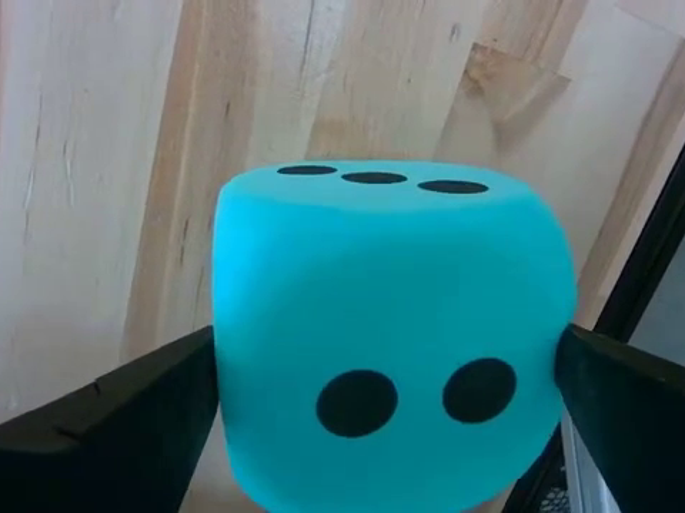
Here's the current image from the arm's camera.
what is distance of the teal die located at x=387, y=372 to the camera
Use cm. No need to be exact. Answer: 9 centimeters
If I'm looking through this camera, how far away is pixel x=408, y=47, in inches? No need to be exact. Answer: 6 inches
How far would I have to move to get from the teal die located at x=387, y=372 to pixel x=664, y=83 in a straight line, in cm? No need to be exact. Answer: 15 centimeters
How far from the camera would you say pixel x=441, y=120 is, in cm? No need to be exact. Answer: 15 centimeters
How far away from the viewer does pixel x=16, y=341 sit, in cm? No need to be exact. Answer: 16 centimeters
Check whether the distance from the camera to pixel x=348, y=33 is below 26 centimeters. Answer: yes
